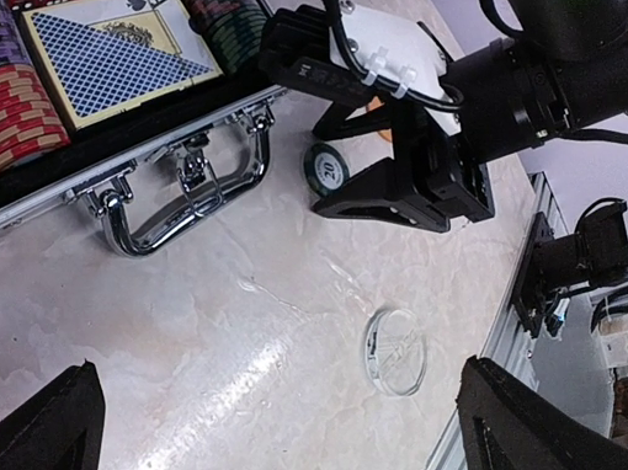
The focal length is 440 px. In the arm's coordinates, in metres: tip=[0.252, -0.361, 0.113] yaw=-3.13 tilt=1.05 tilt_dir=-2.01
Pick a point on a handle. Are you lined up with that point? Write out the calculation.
Handle: pixel (207, 193)
Spot straight below the gripper: (132, 377)
Offset right in the image ≈ 0.027 m
Offset up in the image ≈ 0.090 m
Image right, in the arm's axes = (cos(yaw), sin(yaw)) = (cos(-3.13), sin(-3.13)) = (-1.000, -0.012)
Image up, in the arm's axes = (-sin(yaw), cos(yaw)) = (0.012, -1.000)
Move = offset right × image right + offset up × image up = 0.027 × (-1.000, -0.012) + 0.090 × (0.012, -1.000) = (-0.026, -0.090) m
Target = tip + move = (0.252, -0.361) + (-0.026, -0.090) = (0.226, -0.451) m
Distance to move = √((-0.026)² + (-0.090)²) = 0.094 m
Lined up (within 0.02 m)? 0.094 ≥ 0.02, so no
